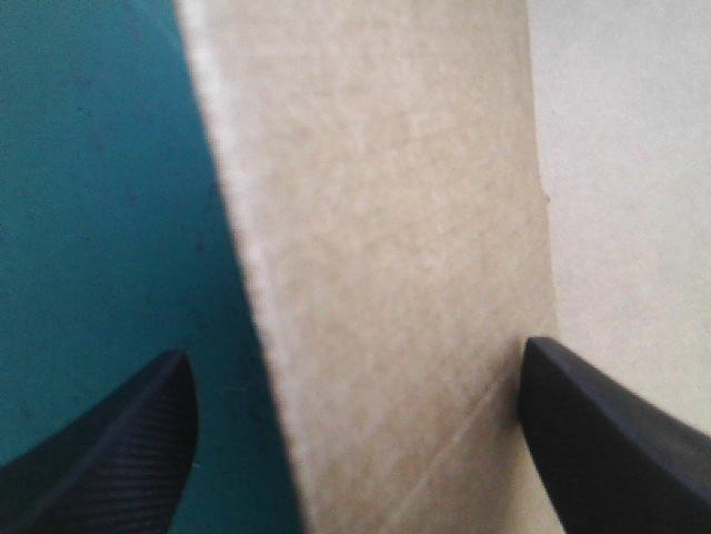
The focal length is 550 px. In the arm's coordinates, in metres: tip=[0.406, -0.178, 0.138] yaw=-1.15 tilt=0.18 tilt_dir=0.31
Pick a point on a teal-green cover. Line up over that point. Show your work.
Teal-green cover: at (89, 166)
Going straight down, the gripper lands at: (358, 383)
Offset right in the image ≈ -0.080 m
Offset up in the image ≈ 0.047 m
Image right, in the arm's axes = (cos(yaw), sin(yaw)) = (cos(-1.15), sin(-1.15)) = (0.408, -0.913)
Image up, in the arm's axes = (-sin(yaw), cos(yaw)) = (0.913, 0.408)
Move = offset right × image right + offset up × image up = -0.080 × (0.408, -0.913) + 0.047 × (0.913, 0.408) = (0.010, 0.092) m
New position = tip + move = (0.406, -0.178) + (0.010, 0.092) = (0.416, -0.086) m
Distance to move = √(0.010² + 0.092²) = 0.093 m
Lined up before moving (within 0.02 m)? 0.093 ≥ 0.02, so no
